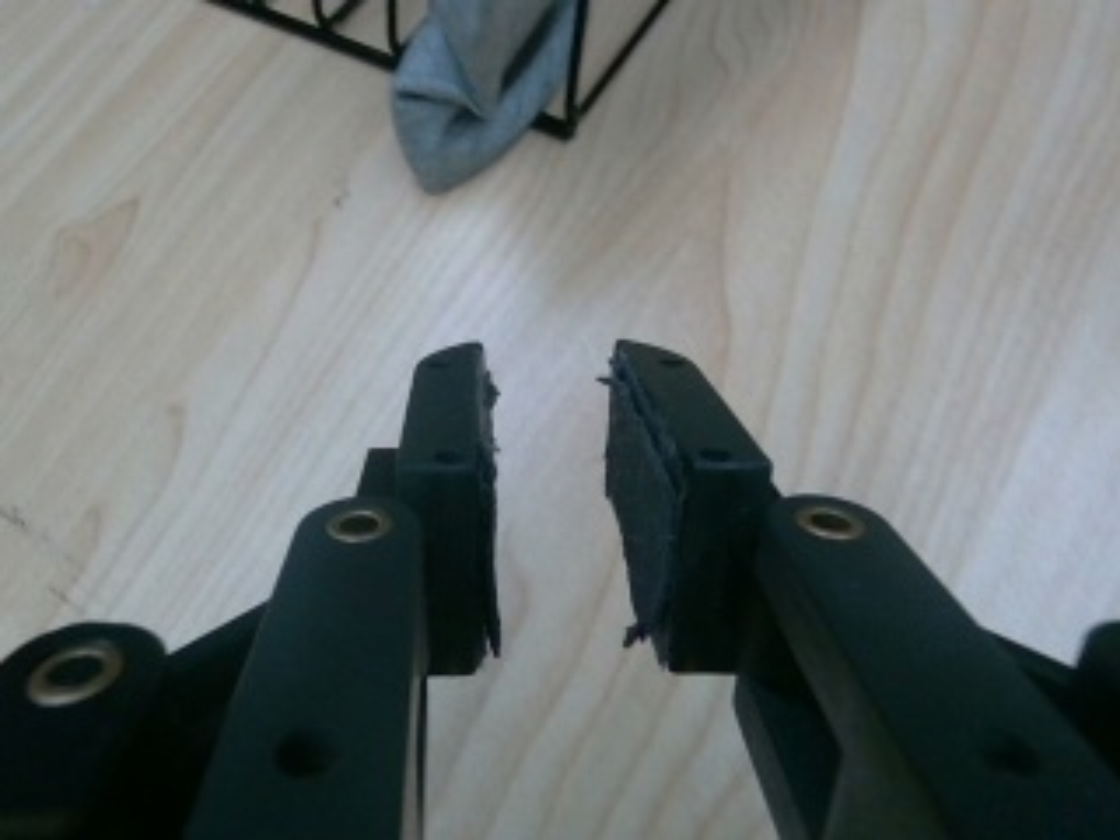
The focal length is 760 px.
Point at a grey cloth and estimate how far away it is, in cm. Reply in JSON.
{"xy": [484, 61], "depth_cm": 19.6}
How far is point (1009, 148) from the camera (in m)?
0.187
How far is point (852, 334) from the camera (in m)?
0.176
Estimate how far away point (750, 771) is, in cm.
14.8
